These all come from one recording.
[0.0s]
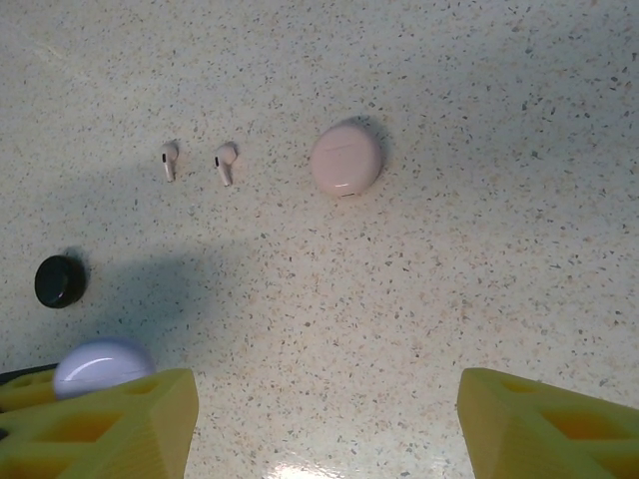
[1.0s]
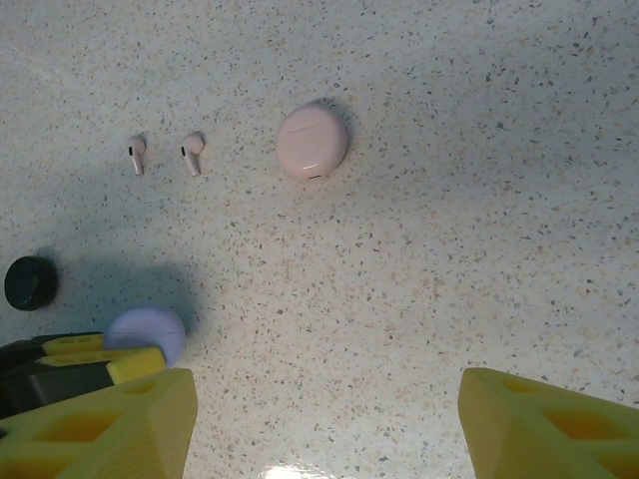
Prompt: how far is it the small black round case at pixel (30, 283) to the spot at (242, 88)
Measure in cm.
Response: 24.9 cm

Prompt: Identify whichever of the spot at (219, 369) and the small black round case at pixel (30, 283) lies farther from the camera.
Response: The small black round case at pixel (30, 283)

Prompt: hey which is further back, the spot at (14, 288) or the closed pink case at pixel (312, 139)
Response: The spot at (14, 288)

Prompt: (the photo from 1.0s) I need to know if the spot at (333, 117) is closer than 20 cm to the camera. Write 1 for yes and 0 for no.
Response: 0

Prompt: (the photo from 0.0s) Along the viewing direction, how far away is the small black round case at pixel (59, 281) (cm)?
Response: 34.7 cm

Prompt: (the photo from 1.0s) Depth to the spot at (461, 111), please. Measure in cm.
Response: 23.9 cm

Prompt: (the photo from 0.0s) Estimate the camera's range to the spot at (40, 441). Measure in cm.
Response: 6.3 cm

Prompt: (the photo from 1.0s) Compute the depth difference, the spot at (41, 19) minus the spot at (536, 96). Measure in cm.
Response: 18.0 cm

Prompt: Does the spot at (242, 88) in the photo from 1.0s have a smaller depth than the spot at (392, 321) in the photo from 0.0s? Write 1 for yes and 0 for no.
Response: 0

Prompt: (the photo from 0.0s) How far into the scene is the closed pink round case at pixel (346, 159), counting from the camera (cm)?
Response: 25.7 cm

